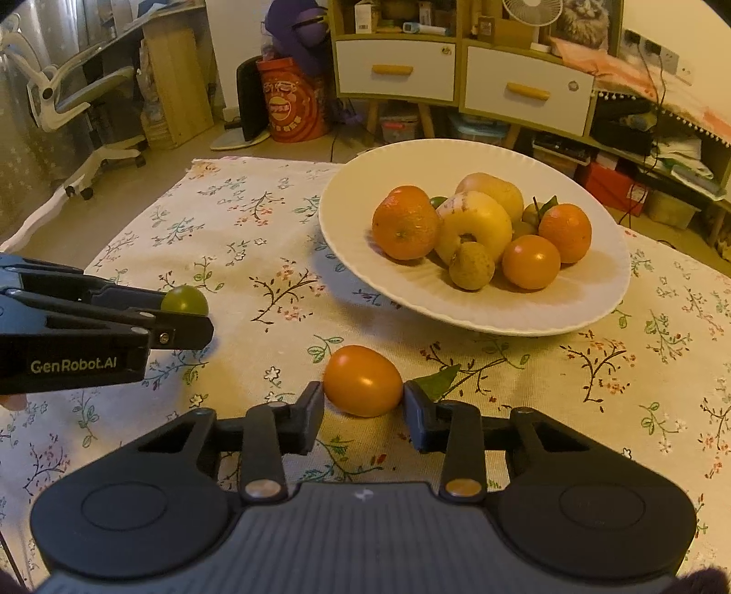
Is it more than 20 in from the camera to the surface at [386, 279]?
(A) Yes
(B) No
(B) No
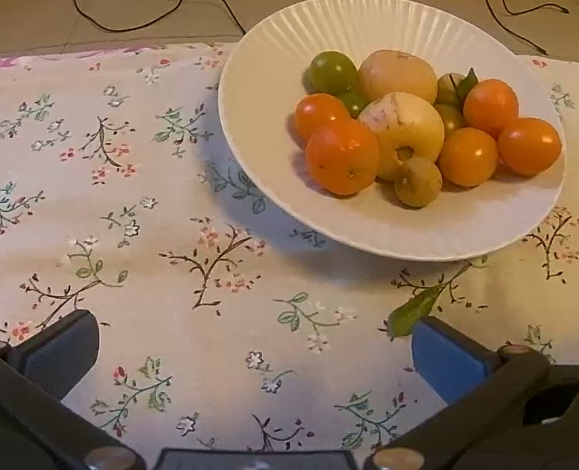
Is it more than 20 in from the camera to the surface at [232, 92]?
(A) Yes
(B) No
(B) No
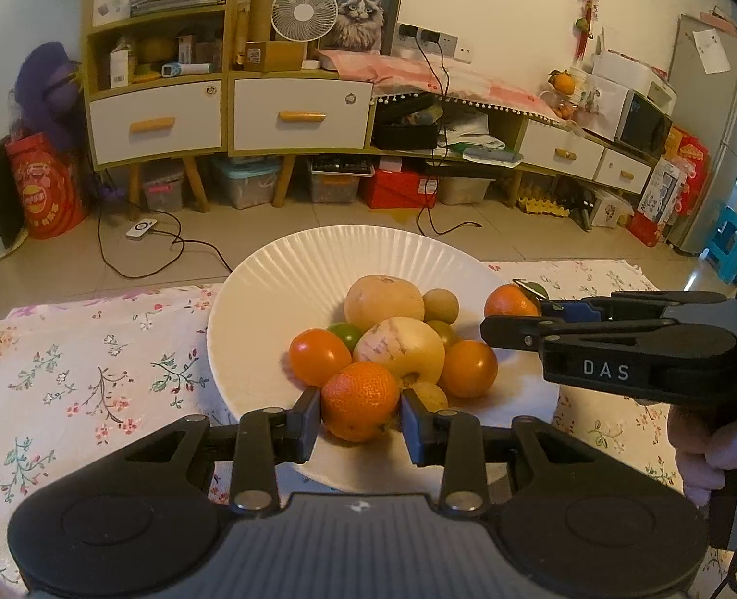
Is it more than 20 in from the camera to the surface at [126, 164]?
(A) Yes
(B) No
(A) Yes
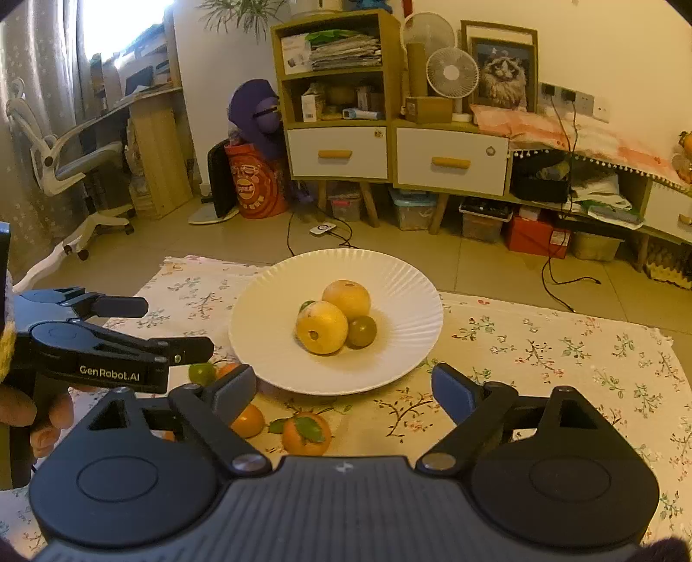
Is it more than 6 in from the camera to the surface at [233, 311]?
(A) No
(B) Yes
(B) Yes
